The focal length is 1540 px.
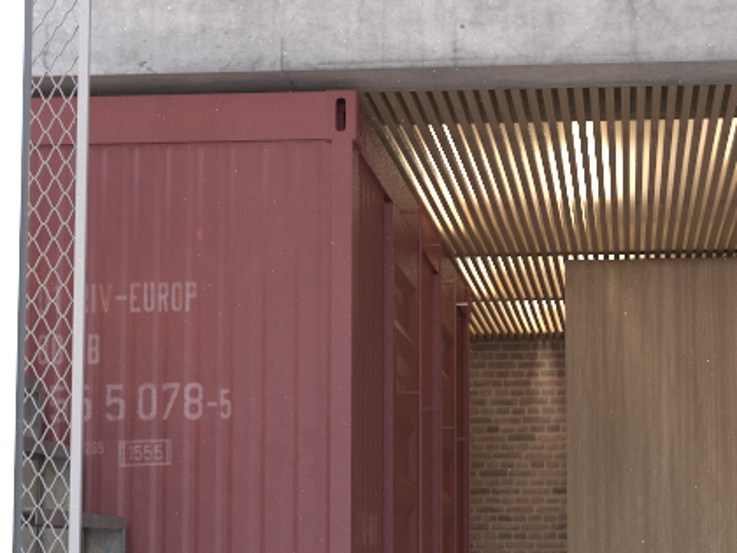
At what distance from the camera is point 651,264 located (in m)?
10.4

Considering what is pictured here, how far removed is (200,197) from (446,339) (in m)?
3.53

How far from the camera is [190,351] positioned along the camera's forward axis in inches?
270

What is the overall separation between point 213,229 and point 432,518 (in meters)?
3.21

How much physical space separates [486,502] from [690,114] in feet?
24.0

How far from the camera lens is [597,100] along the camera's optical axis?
7188 mm

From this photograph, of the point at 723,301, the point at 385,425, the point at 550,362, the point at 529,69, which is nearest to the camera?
the point at 529,69

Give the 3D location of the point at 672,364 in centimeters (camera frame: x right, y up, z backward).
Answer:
(205, -58, -1023)

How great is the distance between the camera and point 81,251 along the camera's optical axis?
19.1 feet

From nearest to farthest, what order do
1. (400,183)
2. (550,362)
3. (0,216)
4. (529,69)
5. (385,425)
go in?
(0,216) < (529,69) < (385,425) < (400,183) < (550,362)

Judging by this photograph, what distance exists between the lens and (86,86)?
594cm

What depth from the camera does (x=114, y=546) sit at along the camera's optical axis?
6.63 metres

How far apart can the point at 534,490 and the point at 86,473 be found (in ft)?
25.9

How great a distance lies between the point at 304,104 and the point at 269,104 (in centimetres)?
15

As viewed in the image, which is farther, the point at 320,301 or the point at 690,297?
the point at 690,297

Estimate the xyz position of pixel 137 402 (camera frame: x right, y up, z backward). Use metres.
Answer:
(-0.99, -0.56, -6.84)

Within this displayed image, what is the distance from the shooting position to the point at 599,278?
10.4 metres

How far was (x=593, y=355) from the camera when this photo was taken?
10.3 meters

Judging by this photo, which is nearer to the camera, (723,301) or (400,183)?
(400,183)

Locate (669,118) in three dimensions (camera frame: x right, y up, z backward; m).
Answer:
(1.45, 0.76, -7.42)

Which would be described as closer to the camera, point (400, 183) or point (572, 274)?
point (400, 183)

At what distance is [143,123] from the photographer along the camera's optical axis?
7.06m

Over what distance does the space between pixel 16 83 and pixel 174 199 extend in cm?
411
